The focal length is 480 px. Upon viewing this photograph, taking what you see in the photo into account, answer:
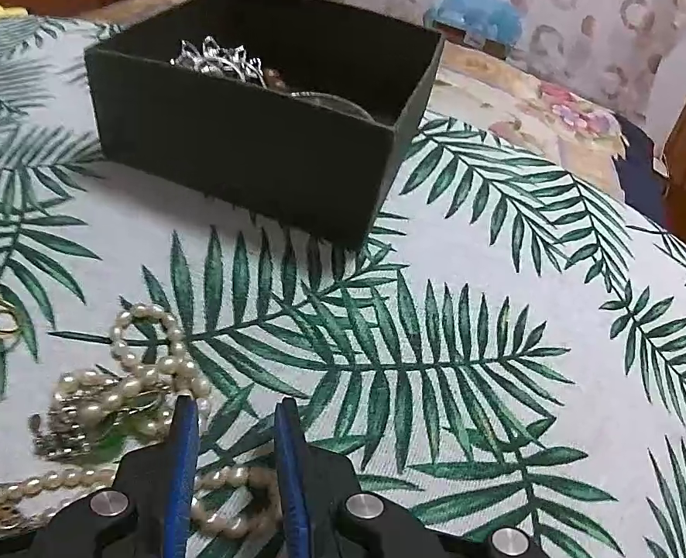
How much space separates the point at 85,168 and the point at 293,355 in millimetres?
132

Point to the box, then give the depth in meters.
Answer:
(240,162), 0.173 meters

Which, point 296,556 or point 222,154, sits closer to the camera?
point 296,556

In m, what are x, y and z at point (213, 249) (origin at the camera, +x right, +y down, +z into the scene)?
(-0.048, -0.011, 0.174)

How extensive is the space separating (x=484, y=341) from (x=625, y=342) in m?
0.081

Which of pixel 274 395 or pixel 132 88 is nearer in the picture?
pixel 274 395

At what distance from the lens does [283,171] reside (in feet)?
0.558

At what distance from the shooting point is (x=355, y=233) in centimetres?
17.9

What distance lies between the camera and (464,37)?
1616 millimetres

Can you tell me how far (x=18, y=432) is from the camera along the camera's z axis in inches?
4.41

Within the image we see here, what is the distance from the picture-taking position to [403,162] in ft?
0.777

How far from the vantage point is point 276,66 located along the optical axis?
10.35 inches

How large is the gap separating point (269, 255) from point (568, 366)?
12.6 centimetres

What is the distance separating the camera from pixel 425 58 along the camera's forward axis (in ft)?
0.774

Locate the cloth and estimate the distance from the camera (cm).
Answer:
[511,267], 20.2 cm

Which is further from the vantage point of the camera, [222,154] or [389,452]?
[222,154]

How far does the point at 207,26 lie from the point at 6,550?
0.257 m

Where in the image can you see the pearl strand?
(72, 478)

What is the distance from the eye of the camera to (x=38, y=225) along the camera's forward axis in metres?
0.164

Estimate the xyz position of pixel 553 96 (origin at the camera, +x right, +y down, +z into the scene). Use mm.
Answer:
(610, -496, 1172)
